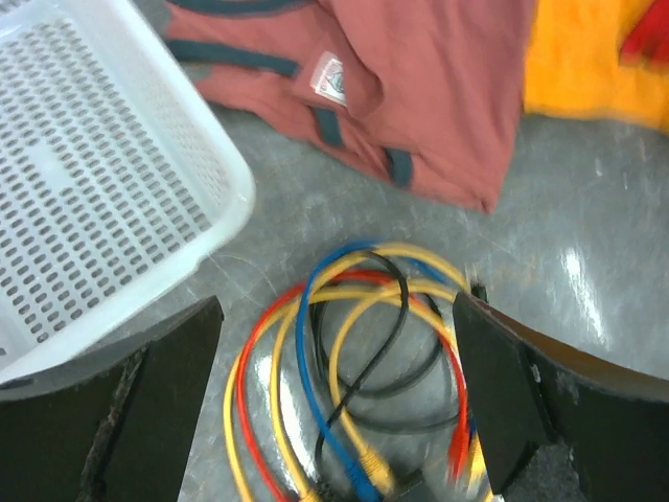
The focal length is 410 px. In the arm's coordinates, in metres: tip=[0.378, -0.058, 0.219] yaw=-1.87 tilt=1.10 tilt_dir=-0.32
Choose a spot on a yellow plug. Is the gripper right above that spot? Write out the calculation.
Yellow plug: at (374, 465)
Where the gripper would land: (331, 327)
Offset right in the picture ≈ 0.034 m
Offset up in the picture ≈ -0.106 m
Picture right, in the arm's axes = (cos(yaw), sin(yaw)) = (cos(-1.87), sin(-1.87)) = (-0.295, -0.956)
Picture up, in the arm's axes = (-sin(yaw), cos(yaw)) = (0.956, -0.295)
Move = offset right × picture right + offset up × picture up = 0.034 × (-0.295, -0.956) + (-0.106) × (0.956, -0.295) = (-0.111, -0.001) m
New position = tip + move = (0.378, -0.058) + (-0.111, -0.001) = (0.267, -0.059) m
Length of the move = √((-0.111)² + (-0.001)²) = 0.111 m
Lined up (within 0.02 m)? 0.111 ≥ 0.02, so no
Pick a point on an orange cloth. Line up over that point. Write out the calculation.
Orange cloth: at (577, 77)
Where the gripper would land: (331, 327)
Offset right in the picture ≈ 0.217 m
Offset up in the picture ≈ 0.215 m
Picture right, in the arm's axes = (cos(yaw), sin(yaw)) = (cos(-1.87), sin(-1.87)) = (-0.295, -0.956)
Picture up, in the arm's axes = (-sin(yaw), cos(yaw)) = (0.956, -0.295)
Move = offset right × picture right + offset up × picture up = 0.217 × (-0.295, -0.956) + 0.215 × (0.956, -0.295) = (0.142, -0.271) m
New position = tip + move = (0.378, -0.058) + (0.142, -0.271) = (0.520, -0.329) m
Length of the move = √(0.142² + (-0.271)²) = 0.306 m
Lined up to begin with (within 0.02 m)? 0.306 ≥ 0.02, so no
